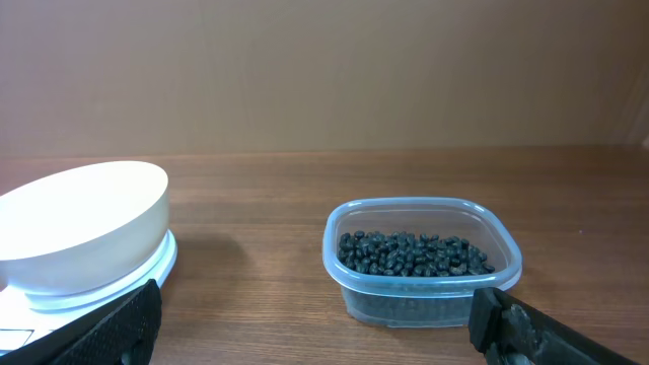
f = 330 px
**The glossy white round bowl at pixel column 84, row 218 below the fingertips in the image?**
No.

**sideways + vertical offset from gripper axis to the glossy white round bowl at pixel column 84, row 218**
Aligning the claw with the glossy white round bowl at pixel column 84, row 218 in gripper coordinates takes 273mm left and 122mm down.

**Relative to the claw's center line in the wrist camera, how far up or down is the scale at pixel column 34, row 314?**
The gripper's vertical error to the scale at pixel column 34, row 314, expressed in its own frame, is 159mm down.

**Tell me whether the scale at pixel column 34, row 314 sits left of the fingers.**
yes

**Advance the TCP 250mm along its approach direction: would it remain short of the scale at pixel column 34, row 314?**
no

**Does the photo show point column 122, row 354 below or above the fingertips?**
Point column 122, row 354 appears below the fingertips in the photo.

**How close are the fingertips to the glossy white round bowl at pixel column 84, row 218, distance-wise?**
Distance from the claw tips to the glossy white round bowl at pixel column 84, row 218 is estimated at 389mm.

